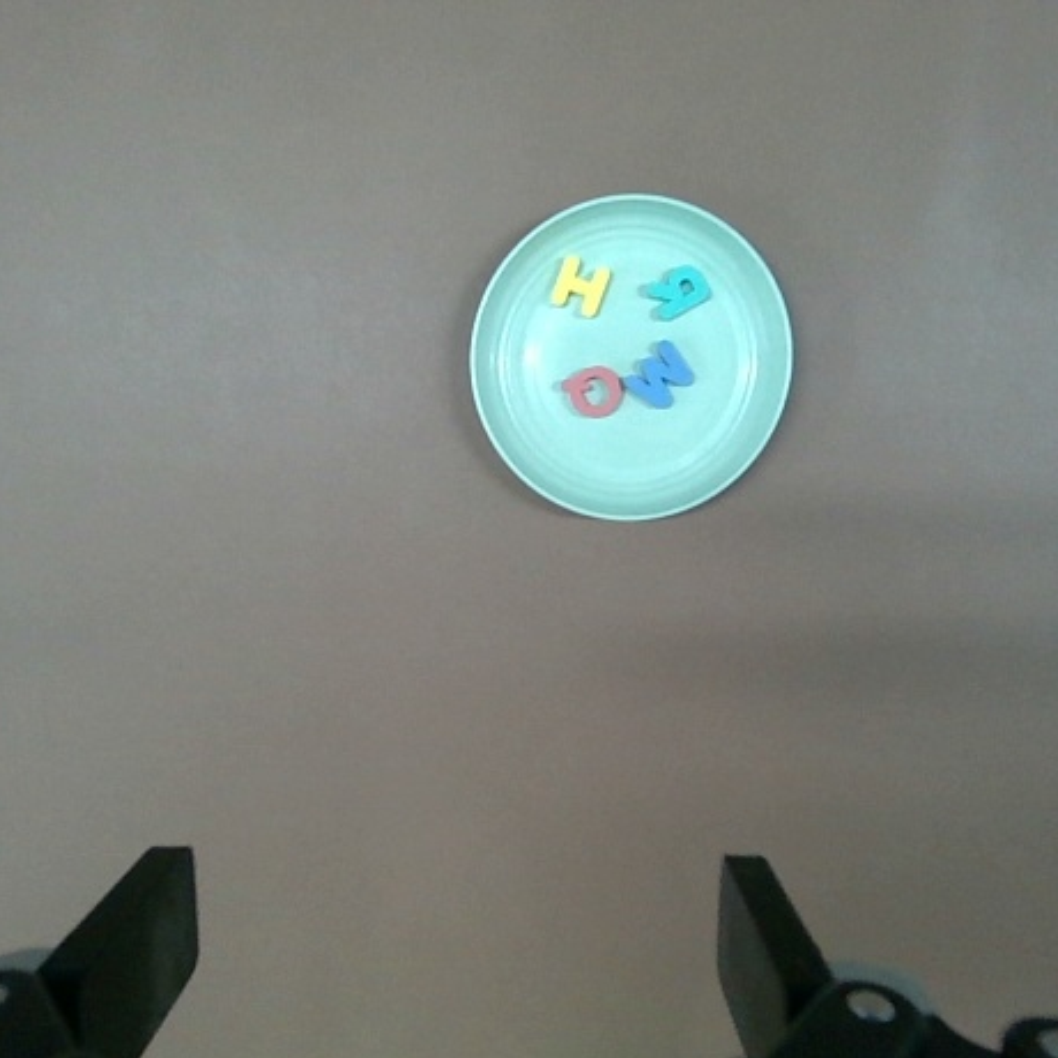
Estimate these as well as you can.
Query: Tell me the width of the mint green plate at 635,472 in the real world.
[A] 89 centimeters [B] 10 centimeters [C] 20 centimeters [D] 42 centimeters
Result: C
